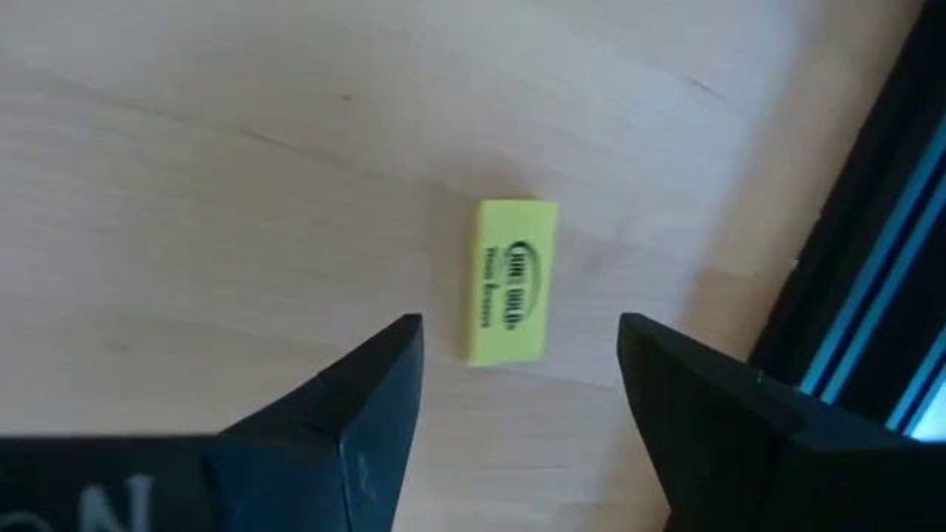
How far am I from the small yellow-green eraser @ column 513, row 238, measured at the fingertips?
3.3 centimetres.
